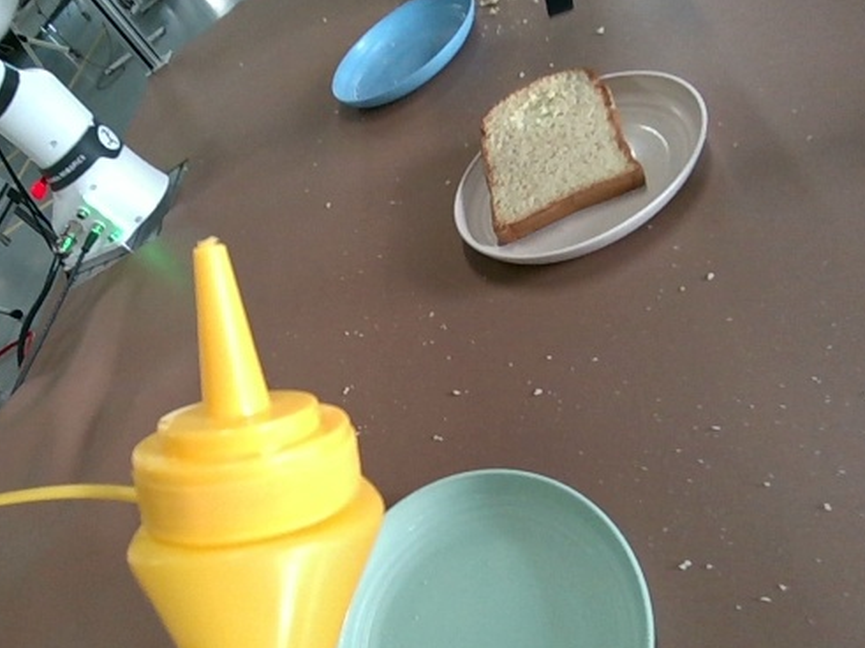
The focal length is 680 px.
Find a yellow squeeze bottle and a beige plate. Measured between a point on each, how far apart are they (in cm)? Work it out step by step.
Yellow squeeze bottle: at (261, 515), depth ≈ 10.5 cm
Beige plate: at (661, 106), depth ≈ 52.5 cm
Difference across the image ≈ 36.0 cm
Depth difference = 52.5 − 10.5 = 42.0 cm
Distance = √(difference across the image² + depth difference²) = √(36.0² + 42.0²) = 55.3 cm
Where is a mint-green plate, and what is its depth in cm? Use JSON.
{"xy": [501, 594], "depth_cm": 39.5}
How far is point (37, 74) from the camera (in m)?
0.918
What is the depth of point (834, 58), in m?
0.476
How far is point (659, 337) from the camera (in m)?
0.434
